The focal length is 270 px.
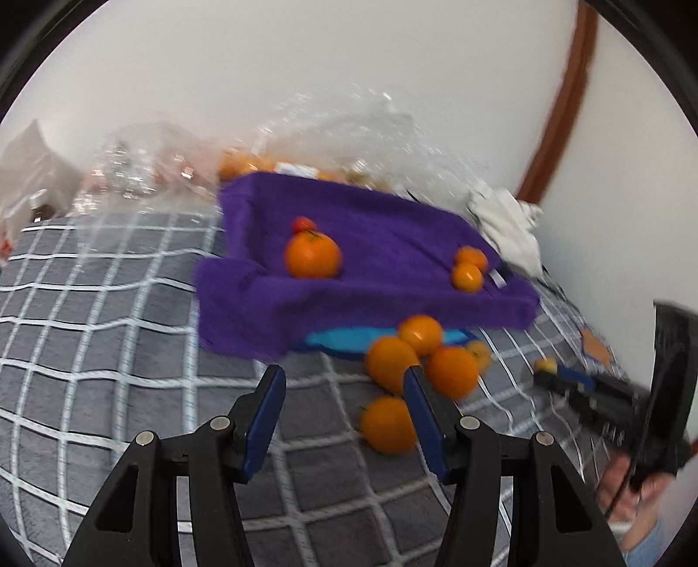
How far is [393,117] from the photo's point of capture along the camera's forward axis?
1.297 feet

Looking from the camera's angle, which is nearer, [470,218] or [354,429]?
[354,429]

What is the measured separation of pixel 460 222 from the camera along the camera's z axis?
385mm

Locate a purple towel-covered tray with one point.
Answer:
(384, 244)

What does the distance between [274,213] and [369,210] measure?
0.134m

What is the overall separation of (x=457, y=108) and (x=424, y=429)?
23.37 inches

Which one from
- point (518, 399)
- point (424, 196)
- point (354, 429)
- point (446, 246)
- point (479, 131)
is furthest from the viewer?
point (479, 131)

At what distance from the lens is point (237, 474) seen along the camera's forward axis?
0.198ft

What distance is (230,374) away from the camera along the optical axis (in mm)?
137

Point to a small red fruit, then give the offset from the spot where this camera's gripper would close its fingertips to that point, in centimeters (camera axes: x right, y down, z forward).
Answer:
(302, 223), offset (-3.9, -10.8, 11.2)

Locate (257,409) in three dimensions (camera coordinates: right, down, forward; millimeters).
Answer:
(-30, 36, 83)

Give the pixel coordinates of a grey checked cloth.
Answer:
[109, 349]

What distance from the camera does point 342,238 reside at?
10.94 inches

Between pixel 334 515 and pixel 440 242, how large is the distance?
353 mm

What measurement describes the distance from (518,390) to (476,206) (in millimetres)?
414

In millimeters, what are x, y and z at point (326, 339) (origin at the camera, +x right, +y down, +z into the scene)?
(-12, 25, 178)

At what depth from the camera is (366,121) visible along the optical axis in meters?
0.381

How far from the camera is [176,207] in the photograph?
224mm

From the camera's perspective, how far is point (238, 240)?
0.575ft

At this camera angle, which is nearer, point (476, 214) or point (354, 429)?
point (354, 429)

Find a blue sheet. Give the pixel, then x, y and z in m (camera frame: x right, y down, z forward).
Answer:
[349,338], at (0.003, 0.025, 0.186)
